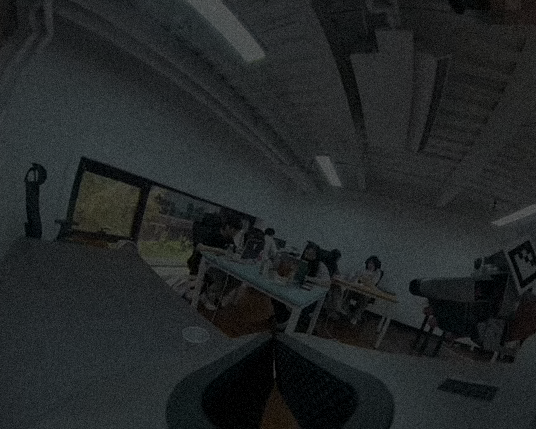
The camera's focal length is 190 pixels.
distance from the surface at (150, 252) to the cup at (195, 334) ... 2.50 m
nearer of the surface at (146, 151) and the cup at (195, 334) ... The cup at (195, 334)
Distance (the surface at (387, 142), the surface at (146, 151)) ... 3.01 m
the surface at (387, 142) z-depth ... 2.12 m
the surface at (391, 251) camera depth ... 3.46 m
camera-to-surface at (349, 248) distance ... 3.91 m
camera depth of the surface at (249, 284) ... 1.47 m
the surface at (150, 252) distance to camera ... 2.43 m
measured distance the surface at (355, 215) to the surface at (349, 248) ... 0.79 m
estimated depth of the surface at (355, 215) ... 4.06 m
